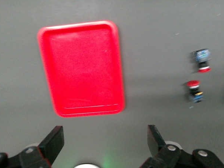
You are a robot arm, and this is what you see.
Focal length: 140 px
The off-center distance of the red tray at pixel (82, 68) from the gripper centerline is 10.9 centimeters to the left.
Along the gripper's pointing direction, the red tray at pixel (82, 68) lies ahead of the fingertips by 37.5 centimeters.
